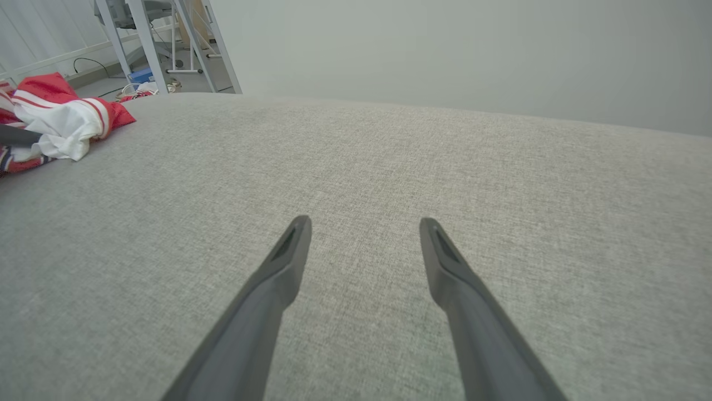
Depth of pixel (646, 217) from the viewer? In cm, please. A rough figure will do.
14
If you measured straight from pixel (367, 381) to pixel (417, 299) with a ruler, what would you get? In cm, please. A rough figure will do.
4
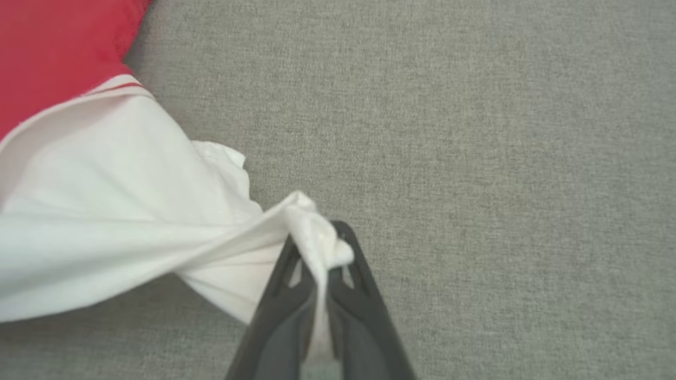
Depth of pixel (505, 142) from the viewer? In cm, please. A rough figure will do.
20
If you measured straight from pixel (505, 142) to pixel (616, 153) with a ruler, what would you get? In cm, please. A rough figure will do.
5
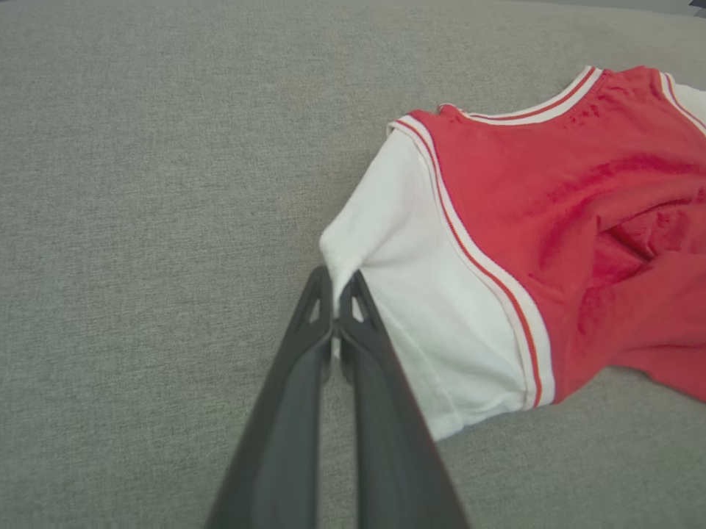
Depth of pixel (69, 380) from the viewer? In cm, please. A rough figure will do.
15
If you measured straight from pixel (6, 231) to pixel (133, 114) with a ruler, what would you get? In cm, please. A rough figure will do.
10
